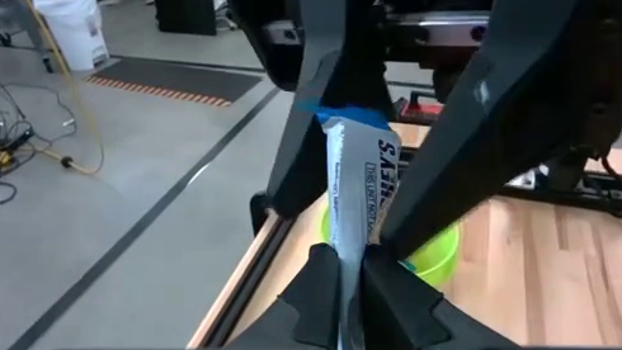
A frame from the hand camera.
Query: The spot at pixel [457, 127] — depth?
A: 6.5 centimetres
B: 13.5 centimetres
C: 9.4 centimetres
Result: C
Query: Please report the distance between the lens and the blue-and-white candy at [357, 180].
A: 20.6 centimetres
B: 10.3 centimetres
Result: B
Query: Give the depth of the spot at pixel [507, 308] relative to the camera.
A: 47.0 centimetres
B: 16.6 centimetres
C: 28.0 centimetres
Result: A
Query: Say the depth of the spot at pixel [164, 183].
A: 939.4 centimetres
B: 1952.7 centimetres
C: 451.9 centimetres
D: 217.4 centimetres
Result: D
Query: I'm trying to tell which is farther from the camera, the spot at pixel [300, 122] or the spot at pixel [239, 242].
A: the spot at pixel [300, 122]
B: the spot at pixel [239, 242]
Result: B
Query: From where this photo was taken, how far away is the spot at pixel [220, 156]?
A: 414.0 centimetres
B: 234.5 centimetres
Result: B
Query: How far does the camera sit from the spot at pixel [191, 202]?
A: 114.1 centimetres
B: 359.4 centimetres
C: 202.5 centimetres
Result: C
